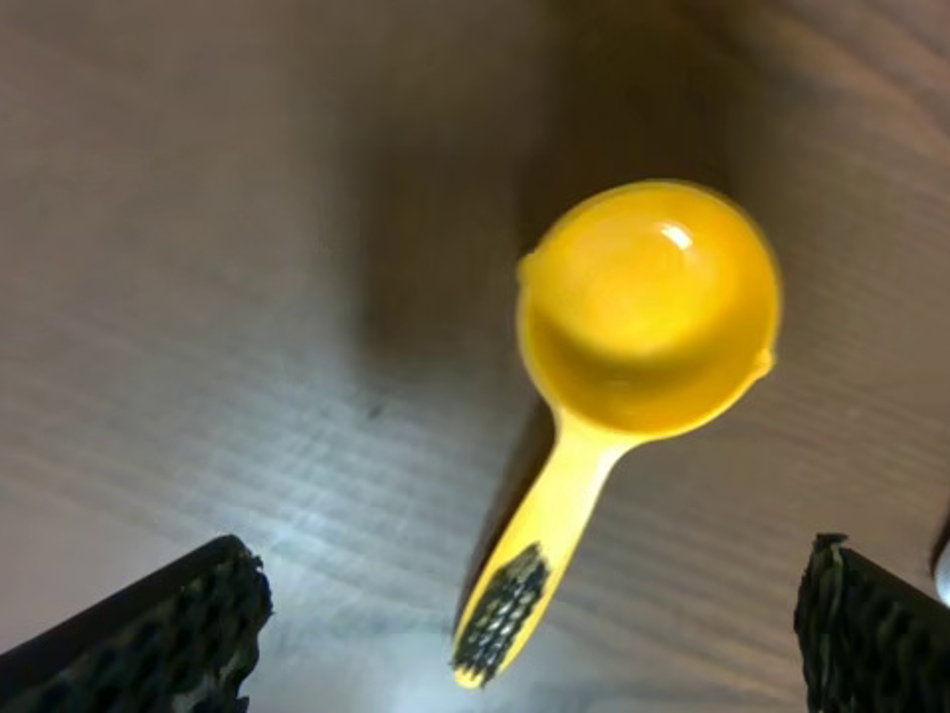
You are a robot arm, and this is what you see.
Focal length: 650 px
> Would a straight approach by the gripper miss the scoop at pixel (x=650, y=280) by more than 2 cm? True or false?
True
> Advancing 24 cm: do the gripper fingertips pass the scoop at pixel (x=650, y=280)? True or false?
True
